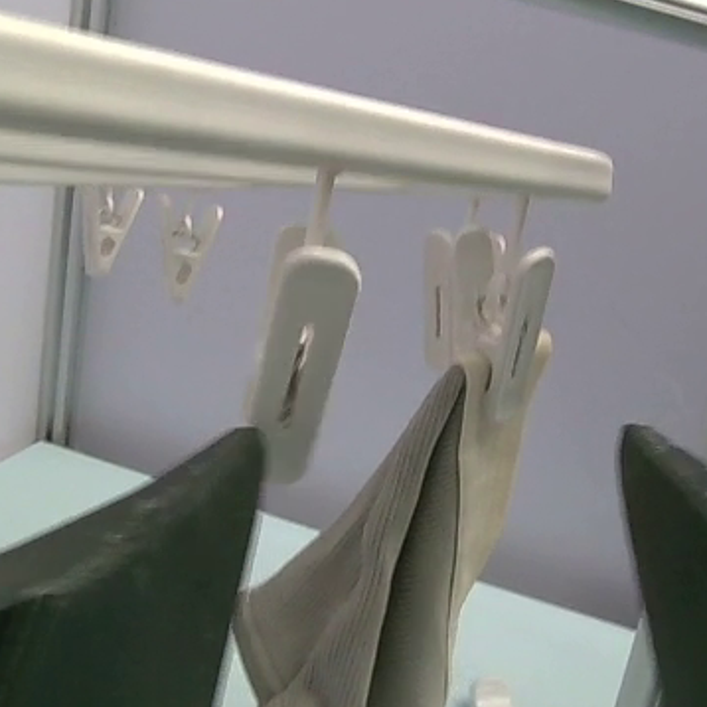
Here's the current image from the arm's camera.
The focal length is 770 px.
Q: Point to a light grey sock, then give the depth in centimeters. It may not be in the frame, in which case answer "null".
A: (401, 607), 18.8 cm
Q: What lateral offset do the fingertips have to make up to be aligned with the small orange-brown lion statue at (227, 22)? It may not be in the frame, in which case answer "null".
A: null
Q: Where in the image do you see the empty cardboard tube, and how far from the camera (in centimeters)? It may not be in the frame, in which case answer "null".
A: null
